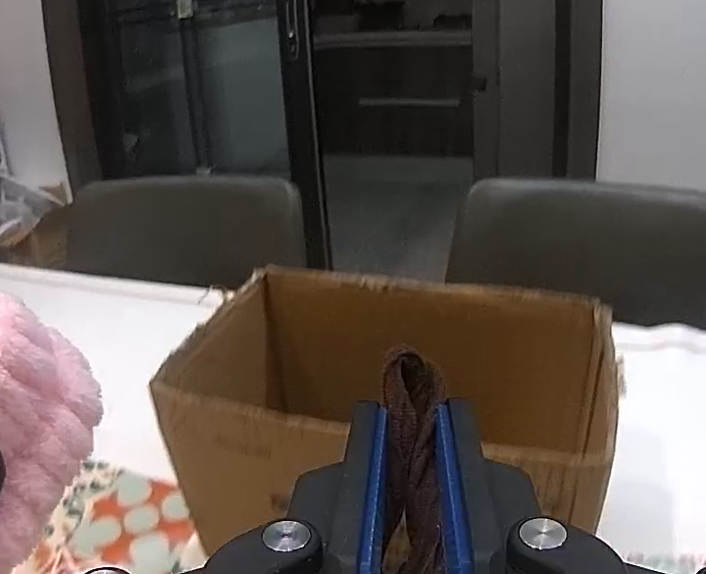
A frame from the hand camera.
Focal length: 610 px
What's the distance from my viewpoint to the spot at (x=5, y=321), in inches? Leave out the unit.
5.6
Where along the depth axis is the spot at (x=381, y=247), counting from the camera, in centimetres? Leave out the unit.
254.6
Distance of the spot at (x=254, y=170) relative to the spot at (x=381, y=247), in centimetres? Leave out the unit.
94.0
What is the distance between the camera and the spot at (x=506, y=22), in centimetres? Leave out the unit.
140.2
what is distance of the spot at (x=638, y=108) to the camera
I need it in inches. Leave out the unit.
47.0
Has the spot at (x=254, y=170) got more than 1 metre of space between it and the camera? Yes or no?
yes
